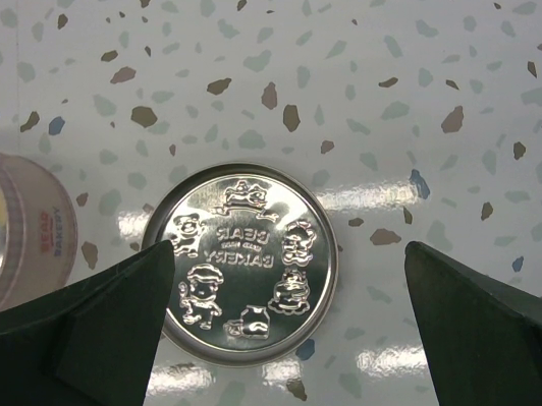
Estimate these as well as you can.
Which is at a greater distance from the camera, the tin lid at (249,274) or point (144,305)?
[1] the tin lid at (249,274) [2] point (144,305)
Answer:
1
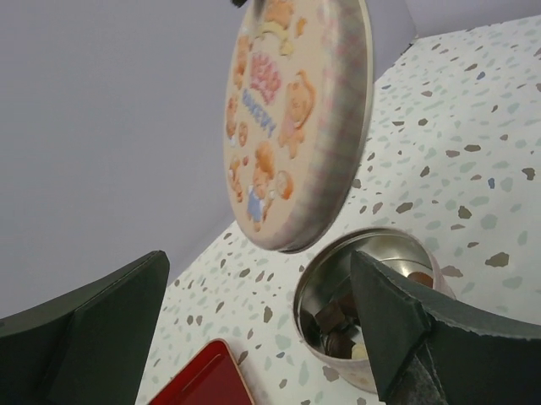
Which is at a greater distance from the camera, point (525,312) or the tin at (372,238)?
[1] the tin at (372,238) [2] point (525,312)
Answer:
1
